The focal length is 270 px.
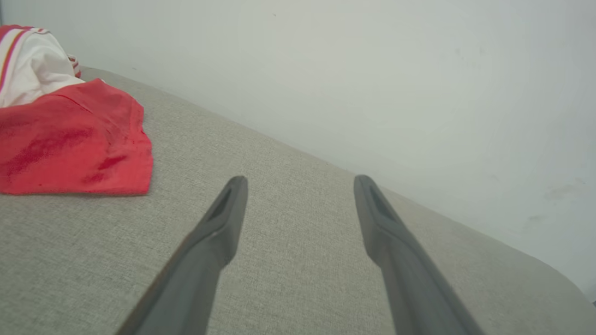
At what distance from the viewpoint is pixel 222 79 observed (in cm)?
61.7

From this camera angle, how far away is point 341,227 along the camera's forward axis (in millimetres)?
329

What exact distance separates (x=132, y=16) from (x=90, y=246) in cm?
57.3

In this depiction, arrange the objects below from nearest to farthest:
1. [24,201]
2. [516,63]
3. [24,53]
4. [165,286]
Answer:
[165,286]
[24,201]
[24,53]
[516,63]

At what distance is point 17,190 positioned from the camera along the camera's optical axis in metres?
0.209

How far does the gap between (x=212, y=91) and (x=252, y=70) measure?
0.116 metres

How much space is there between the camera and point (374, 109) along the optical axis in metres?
0.606

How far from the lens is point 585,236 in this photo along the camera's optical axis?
0.709 m

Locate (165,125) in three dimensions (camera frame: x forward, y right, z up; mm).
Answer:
(365, -180, 57)

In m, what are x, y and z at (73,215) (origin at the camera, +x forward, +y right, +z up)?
(0.216, -0.181, -0.039)

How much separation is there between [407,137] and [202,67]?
0.507 metres

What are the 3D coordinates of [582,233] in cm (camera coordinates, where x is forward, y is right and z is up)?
(70.3, 82.3, -19.2)

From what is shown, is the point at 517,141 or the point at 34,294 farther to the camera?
the point at 517,141

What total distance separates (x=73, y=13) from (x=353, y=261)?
77.9 cm

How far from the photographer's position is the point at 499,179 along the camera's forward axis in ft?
2.147

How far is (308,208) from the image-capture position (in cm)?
33.5

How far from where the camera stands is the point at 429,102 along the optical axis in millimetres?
583

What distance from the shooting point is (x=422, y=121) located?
60.5 cm

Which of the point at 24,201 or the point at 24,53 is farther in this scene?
the point at 24,53

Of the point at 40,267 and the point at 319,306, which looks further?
the point at 319,306

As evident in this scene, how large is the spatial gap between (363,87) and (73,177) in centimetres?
52.4

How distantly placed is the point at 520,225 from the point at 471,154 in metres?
0.301

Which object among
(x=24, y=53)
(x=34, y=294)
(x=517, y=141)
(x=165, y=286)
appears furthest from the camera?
(x=517, y=141)
